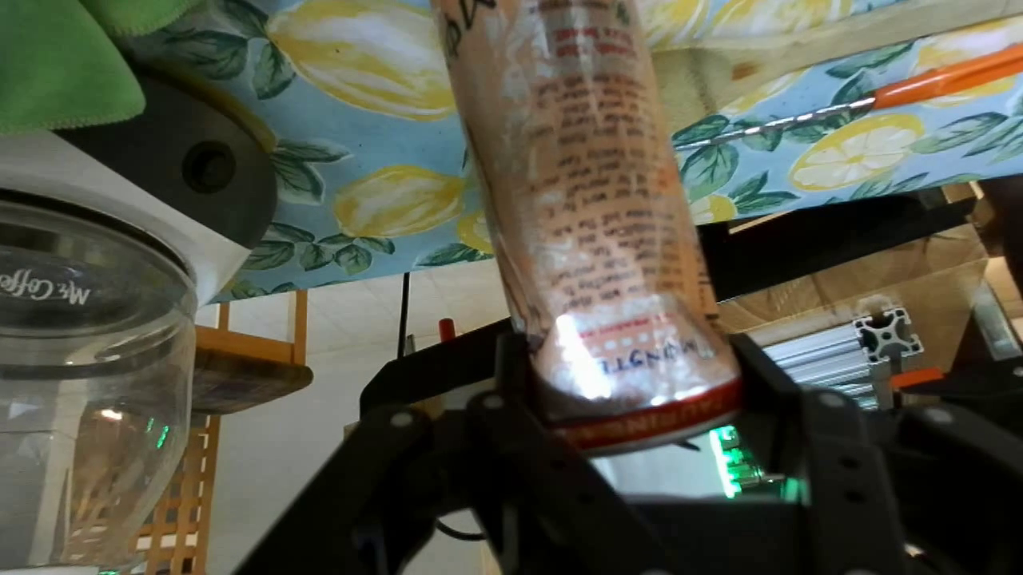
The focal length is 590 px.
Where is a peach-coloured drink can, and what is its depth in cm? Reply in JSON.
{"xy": [609, 294], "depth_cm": 13.7}
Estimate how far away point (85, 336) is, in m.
0.235
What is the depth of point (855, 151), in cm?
36.7
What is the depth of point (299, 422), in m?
2.568
